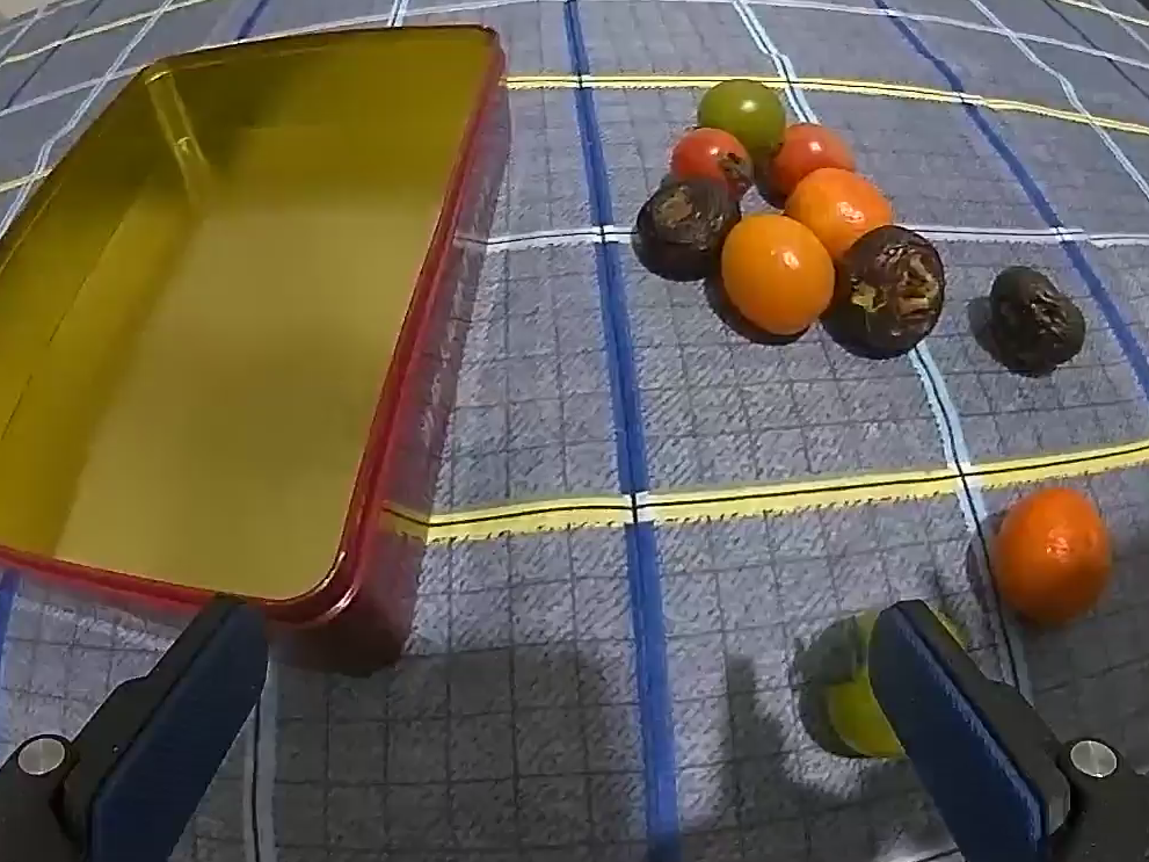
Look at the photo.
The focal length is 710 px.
Edge to edge, how wide is the orange fruit at (x=778, y=270)?
Looks like 0.038 m.

Which one is less deep in the scene, the orange fruit at (x=778, y=270) or the green fruit at (x=739, y=108)?
The orange fruit is nearer.

Compute the norm of the vector from the green fruit at (x=739, y=108) to the orange fruit at (x=778, y=270).
Somewhere around 0.087 m.

